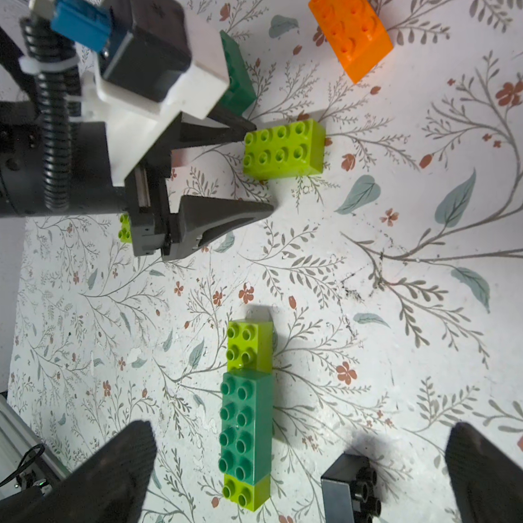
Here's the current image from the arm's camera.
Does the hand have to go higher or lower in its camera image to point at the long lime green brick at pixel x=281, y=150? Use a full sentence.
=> Pointing the TCP at the long lime green brick at pixel x=281, y=150 means moving it in the image up.
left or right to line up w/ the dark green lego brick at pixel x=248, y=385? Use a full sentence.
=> To reach the dark green lego brick at pixel x=248, y=385, the hand has to go left.
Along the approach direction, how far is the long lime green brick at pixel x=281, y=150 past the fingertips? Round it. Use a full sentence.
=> The remaining forward travel before the fingers are even with the long lime green brick at pixel x=281, y=150 is 18 cm.
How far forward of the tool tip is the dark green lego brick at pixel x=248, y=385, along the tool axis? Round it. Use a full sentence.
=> Only counting the approach direction, the dark green lego brick at pixel x=248, y=385 is forward of the fingertip plane by 9 cm.
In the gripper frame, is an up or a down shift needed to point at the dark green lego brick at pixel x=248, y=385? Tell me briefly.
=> Move the gripper down.
